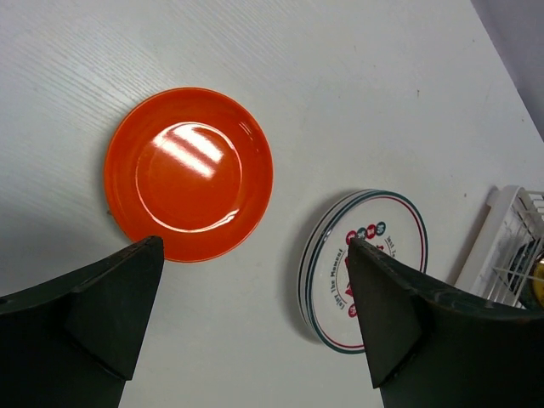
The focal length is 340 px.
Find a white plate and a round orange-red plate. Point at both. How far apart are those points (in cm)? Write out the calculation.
White plate: at (382, 217), depth ≈ 40.8 cm
Round orange-red plate: at (189, 173), depth ≈ 30.3 cm
Gap in the image plane ≈ 21.6 cm
Depth gap = 40.8 - 30.3 = 10.5 cm
Distance = √(gap in the image plane² + depth gap²) = √(21.6² + 10.5²) = 24.0 cm
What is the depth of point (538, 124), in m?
0.632
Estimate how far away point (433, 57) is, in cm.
45.0
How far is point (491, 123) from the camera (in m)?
0.545
